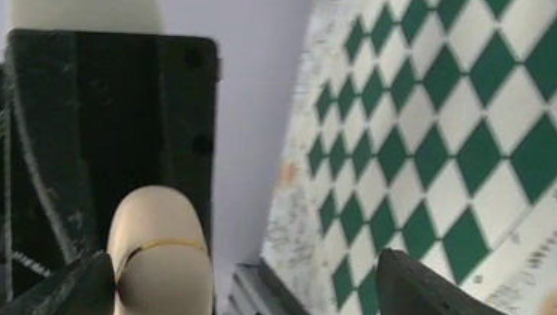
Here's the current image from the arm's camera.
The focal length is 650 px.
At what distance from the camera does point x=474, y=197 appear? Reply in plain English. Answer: Depth: 38.3 cm.
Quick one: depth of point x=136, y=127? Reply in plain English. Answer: Approximately 22.9 cm.
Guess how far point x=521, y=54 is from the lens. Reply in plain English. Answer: About 36.4 cm.
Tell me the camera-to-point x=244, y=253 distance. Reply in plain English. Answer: Depth: 84.6 cm.
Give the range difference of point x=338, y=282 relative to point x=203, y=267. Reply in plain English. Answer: 39.0 cm farther.
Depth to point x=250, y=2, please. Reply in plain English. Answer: Maybe 79.0 cm.
